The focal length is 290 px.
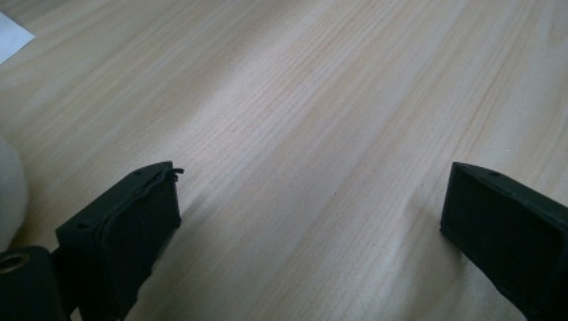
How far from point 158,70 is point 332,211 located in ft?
0.327

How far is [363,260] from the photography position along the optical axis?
0.315 feet

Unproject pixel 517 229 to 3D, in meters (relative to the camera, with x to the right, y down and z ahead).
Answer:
(0.053, 0.015, 0.065)

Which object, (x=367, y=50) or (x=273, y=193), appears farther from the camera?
(x=367, y=50)

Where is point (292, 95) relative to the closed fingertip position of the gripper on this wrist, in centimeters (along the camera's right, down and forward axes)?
(-0.6, -3.6, 1.2)

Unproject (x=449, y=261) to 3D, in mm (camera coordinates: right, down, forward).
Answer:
(55, 33, 96)

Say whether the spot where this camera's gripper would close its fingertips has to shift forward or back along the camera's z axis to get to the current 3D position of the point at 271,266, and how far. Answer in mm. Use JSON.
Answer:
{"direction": "back", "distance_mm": 19}

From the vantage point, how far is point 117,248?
0.199 feet

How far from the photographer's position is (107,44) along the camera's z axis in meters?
0.139

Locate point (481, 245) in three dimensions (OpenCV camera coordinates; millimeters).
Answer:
(52, 22, 75)

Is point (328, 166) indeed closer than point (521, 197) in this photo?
No

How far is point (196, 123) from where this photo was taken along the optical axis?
4.70 inches

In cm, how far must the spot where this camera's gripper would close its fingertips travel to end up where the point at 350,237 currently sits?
2.7

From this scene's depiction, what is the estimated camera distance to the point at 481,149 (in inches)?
4.49

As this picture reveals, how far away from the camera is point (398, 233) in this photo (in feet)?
0.327

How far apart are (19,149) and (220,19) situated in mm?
104

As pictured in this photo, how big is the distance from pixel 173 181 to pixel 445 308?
9.1cm

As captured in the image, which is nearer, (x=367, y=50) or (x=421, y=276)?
(x=421, y=276)

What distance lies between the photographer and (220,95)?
12.6 cm

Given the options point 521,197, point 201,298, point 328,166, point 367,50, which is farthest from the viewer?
point 367,50

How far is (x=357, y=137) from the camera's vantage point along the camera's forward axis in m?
0.117

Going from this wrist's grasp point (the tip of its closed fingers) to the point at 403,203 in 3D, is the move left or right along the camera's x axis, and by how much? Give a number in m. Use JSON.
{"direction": "right", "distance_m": 0.034}

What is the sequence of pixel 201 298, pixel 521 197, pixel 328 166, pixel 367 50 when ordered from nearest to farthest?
pixel 521 197, pixel 201 298, pixel 328 166, pixel 367 50

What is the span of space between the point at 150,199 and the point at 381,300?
0.244 feet

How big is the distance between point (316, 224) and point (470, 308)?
0.176 ft

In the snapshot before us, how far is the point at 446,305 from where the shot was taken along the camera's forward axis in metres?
0.090

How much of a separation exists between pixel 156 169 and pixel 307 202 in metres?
0.052
